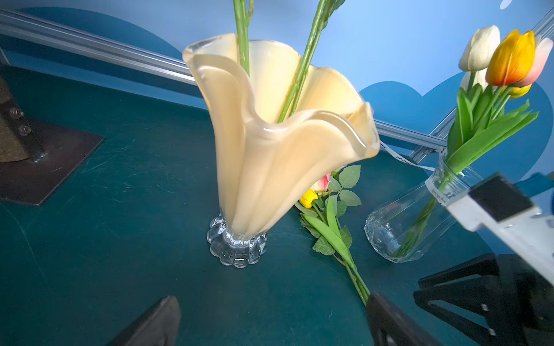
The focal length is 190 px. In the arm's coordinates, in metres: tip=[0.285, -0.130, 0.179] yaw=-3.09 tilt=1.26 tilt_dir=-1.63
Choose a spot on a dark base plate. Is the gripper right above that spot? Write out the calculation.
Dark base plate: at (45, 178)
Spot straight below the gripper: (221, 342)
Error right in the image ~ -0.254 m
Error up in the image ~ 0.147 m
Image right, in the arm's axes = (cos(yaw), sin(yaw)) = (cos(-3.09), sin(-3.09)) = (-0.999, -0.052)
Image up, in the arm's axes = (-sin(yaw), cos(yaw)) = (0.052, -0.999)
Move = error right * image right + error up * image up = -0.254 * (-0.999, -0.052) + 0.147 * (0.052, -0.999) = (0.261, -0.134) m
Goal = tip + move = (0.285, -0.130) + (0.261, -0.134) = (0.546, -0.264) m
Distance to move = sqrt(0.261**2 + (-0.134)**2) = 0.293 m
Lined up (within 0.02 m)? 0.293 >= 0.02, so no
